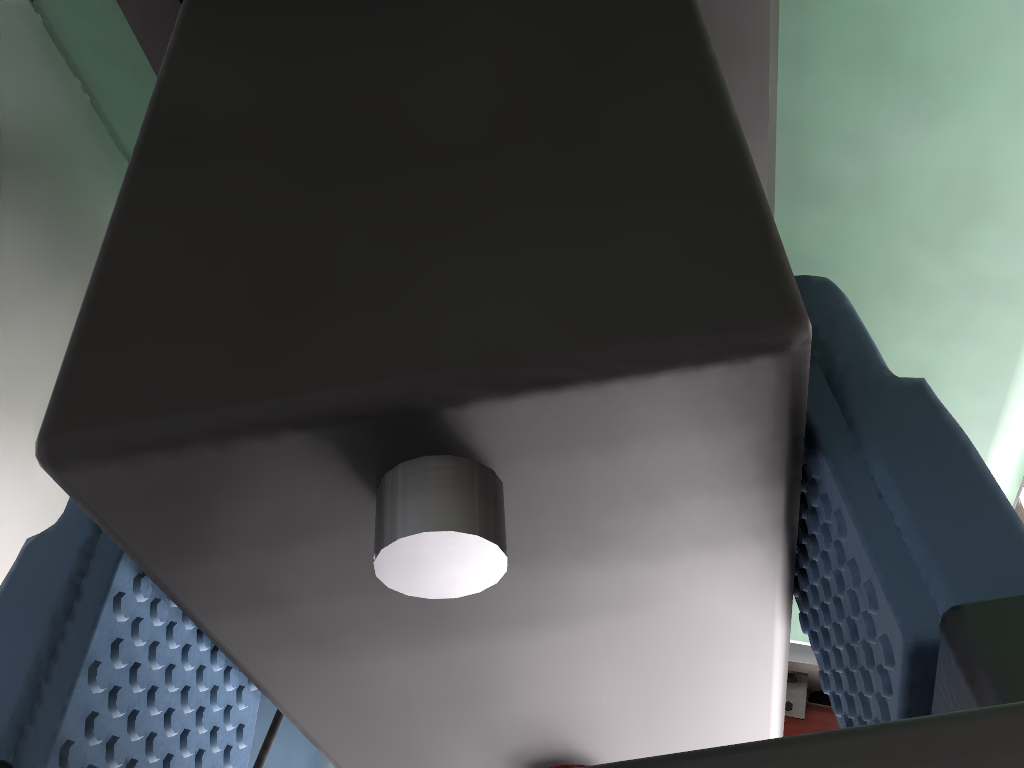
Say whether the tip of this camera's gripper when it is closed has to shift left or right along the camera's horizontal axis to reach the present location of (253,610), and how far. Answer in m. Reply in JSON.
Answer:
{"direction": "left", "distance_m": 0.026}

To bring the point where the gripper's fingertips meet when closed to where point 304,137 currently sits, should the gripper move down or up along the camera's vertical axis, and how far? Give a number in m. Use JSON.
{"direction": "up", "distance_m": 0.037}

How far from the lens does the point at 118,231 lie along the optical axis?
104 mm

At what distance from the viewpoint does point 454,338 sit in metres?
0.084

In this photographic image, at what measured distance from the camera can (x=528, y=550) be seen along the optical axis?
3.97 inches

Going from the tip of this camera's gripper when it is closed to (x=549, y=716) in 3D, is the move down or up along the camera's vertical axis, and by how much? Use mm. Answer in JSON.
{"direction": "down", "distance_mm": 38}

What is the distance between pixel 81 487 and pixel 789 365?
6.4 centimetres

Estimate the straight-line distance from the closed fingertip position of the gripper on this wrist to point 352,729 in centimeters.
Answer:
4.4

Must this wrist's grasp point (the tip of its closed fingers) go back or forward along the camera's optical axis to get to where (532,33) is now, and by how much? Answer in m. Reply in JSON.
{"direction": "back", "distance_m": 0.018}

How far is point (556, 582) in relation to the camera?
0.106m

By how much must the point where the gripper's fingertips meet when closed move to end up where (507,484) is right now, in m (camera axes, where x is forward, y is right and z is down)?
(-0.040, 0.003, 0.001)

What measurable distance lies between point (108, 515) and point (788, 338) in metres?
0.064

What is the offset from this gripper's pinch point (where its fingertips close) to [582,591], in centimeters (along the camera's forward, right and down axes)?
(-2.3, 1.1, 1.4)

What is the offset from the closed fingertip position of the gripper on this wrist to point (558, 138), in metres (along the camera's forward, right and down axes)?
(-0.031, 0.008, -0.034)

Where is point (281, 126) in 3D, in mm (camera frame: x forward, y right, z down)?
(111, -26, -30)

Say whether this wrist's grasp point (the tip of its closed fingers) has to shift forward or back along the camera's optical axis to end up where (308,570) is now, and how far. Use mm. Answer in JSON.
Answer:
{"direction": "back", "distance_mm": 29}

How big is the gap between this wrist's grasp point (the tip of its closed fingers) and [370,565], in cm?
3.3

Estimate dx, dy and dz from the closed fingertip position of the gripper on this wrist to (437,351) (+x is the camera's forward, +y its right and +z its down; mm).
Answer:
(-48, -3, -12)

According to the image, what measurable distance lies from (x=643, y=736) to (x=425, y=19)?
0.344 feet

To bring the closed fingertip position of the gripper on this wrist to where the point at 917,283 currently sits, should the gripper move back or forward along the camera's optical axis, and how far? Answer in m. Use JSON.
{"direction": "forward", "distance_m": 0.047}
